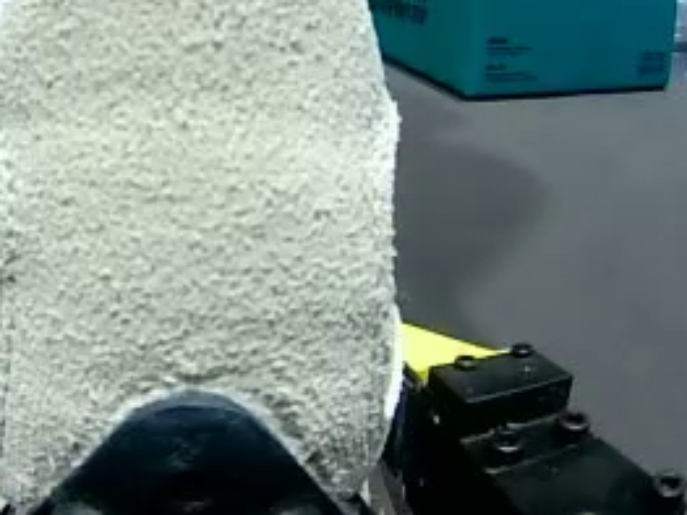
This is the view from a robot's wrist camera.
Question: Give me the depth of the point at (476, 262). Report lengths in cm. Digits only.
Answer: 22.7

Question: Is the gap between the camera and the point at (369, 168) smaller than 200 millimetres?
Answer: yes

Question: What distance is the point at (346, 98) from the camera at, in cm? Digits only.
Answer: 6.7

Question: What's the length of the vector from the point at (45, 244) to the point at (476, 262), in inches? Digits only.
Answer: 7.6

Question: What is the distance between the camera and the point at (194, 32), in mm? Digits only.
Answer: 58

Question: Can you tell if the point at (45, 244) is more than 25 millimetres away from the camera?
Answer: yes

